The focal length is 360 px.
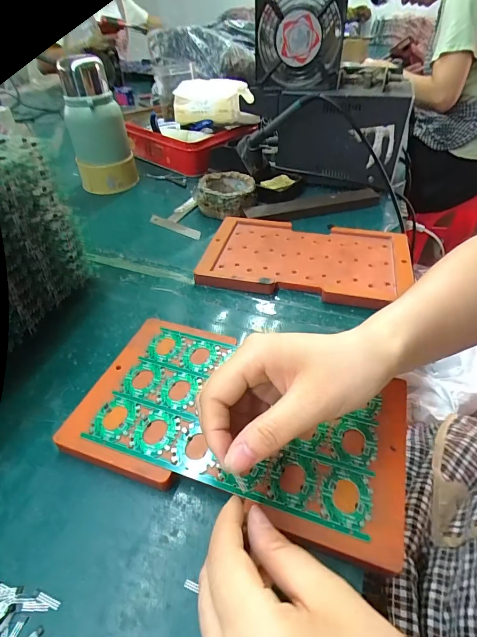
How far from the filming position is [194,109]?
636mm

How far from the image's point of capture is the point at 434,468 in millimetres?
341

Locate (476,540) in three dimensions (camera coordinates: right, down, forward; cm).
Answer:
(17.8, 16.5, 26.9)

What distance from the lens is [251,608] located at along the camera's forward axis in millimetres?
131

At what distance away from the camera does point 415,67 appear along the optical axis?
1.232m

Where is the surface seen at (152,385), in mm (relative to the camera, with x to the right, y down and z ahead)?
(-70, 54, 294)

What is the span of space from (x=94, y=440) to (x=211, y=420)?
0.114 meters

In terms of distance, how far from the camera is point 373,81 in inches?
20.66

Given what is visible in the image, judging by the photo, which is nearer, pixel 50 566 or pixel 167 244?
pixel 50 566

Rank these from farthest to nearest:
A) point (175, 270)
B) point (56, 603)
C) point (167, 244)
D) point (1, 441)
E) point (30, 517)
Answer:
1. point (167, 244)
2. point (175, 270)
3. point (1, 441)
4. point (30, 517)
5. point (56, 603)

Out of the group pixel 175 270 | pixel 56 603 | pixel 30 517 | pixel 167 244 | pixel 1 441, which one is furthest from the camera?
pixel 167 244

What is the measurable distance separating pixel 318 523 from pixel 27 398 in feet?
0.821

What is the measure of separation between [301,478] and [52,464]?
7.07 inches

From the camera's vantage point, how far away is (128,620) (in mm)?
196

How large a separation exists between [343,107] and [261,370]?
0.464 metres

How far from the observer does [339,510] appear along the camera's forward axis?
22.1cm

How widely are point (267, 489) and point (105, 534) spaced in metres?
0.106

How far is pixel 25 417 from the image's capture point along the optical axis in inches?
11.46

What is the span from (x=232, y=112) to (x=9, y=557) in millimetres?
643

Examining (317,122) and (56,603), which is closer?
(56,603)

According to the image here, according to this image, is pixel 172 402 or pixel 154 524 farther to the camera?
pixel 172 402

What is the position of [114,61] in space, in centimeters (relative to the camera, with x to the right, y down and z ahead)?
(-40.1, -83.2, 116.6)

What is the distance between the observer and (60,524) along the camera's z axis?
0.757 feet
